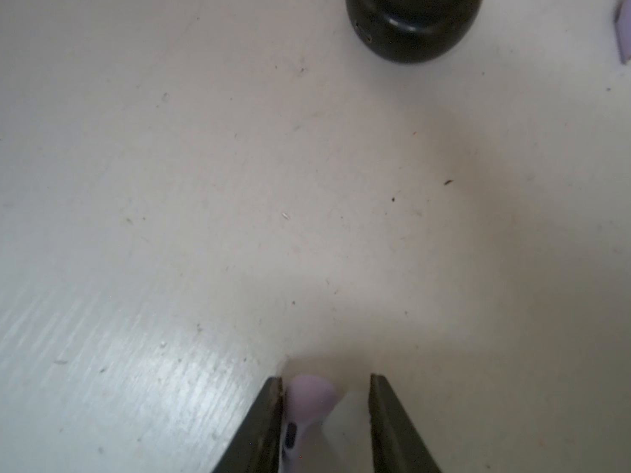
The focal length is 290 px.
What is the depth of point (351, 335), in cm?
10.1
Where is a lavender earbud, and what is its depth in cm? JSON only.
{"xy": [308, 399], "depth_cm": 9.6}
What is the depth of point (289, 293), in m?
0.102
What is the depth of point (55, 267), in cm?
10.1
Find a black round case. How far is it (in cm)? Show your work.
Position in the image: (414, 21)
Edges: (351, 22), (472, 22)
Size in pixels = 472 - 351 = 121 px
True size ≈ 4.2 cm
Distance = focal length × true size / size in pixels = 290 × 4.2 / 121 = 10.1 cm
